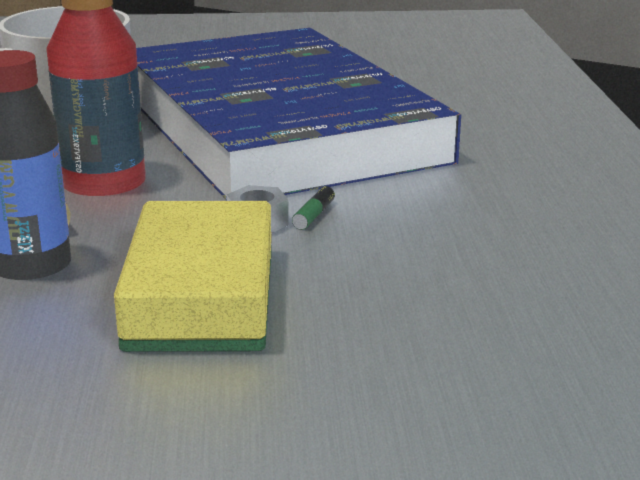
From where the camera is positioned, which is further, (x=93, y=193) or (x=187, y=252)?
(x=93, y=193)

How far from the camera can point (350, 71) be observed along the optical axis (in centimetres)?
78.6

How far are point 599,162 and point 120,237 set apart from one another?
0.325m

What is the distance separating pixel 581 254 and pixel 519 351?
114 mm

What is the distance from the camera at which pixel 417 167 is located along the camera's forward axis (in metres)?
0.709

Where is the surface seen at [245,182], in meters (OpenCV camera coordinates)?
(-0.046, -0.035, 0.658)

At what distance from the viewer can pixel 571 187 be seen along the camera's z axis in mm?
683

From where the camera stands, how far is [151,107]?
791 mm

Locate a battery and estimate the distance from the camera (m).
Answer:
(313, 208), 0.631 m

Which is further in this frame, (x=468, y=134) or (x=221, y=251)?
(x=468, y=134)

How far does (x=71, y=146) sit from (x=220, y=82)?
0.469 ft

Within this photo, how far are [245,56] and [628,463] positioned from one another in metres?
0.488

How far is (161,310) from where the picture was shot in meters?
0.494

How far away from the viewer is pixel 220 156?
663mm

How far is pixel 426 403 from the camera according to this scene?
0.468 meters

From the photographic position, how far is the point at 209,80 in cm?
76.6

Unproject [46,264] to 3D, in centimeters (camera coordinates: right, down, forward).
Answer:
(-14.6, 1.3, 57.0)

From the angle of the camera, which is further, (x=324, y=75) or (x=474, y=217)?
(x=324, y=75)

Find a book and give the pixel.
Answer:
[290, 112]
